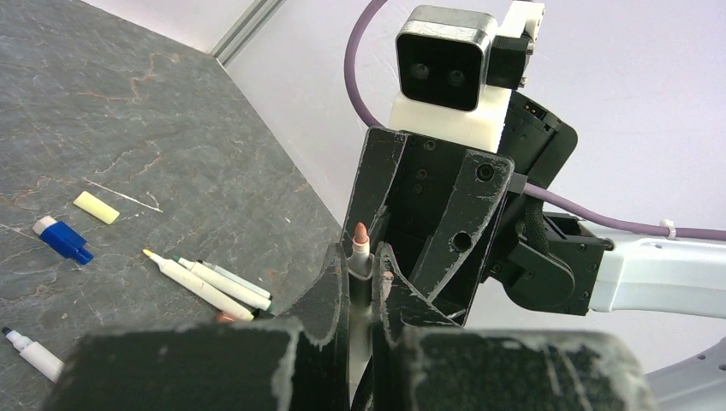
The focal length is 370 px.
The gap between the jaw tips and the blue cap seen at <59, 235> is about 236 millimeters.
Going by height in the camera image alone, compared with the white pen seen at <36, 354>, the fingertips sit higher.
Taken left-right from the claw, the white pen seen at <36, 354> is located 185 millimeters left.
